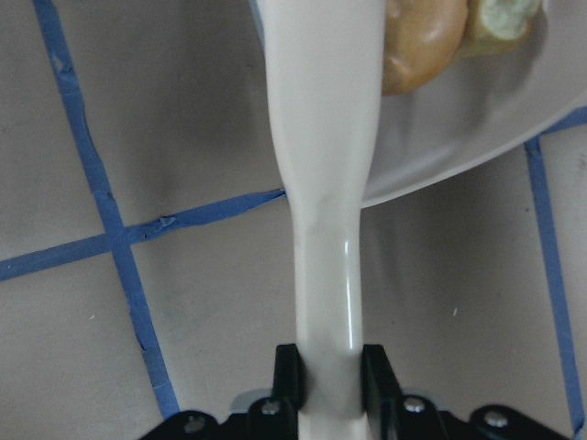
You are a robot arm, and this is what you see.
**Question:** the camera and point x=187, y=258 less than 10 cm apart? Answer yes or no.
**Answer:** no

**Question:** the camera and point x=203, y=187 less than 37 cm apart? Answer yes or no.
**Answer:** yes

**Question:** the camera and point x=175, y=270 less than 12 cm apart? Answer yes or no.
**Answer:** no

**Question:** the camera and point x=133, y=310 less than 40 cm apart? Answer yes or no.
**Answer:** yes

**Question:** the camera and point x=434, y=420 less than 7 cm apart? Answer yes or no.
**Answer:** no

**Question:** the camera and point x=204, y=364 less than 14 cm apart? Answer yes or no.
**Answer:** no

